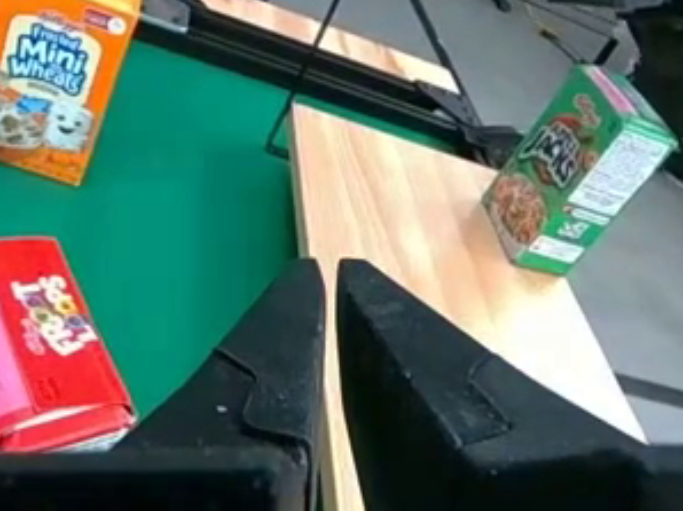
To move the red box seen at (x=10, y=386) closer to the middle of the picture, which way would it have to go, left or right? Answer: right
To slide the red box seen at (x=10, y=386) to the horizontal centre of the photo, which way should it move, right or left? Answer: right
